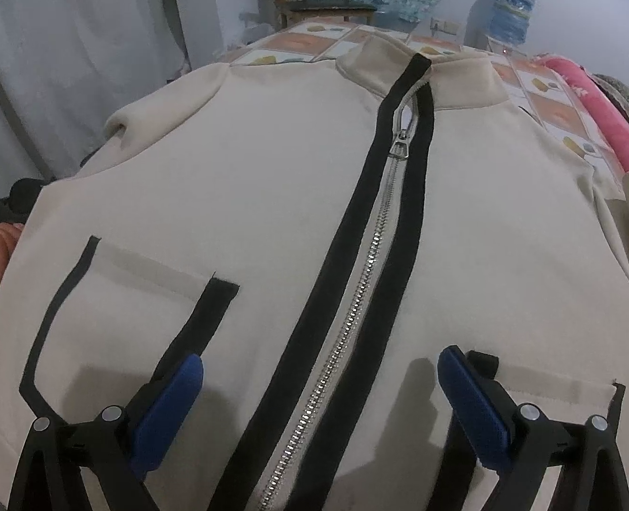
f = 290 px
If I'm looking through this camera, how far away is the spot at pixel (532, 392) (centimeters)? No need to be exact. 9 cm, roughly.
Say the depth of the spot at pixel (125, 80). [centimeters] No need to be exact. Its depth is about 96 cm.
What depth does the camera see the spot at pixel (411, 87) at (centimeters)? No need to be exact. Around 22 cm.
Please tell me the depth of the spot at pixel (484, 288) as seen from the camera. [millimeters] 125 mm, roughly.
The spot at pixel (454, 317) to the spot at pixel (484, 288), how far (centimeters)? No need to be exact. I'd say 2 cm.
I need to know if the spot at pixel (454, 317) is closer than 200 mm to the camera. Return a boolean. true
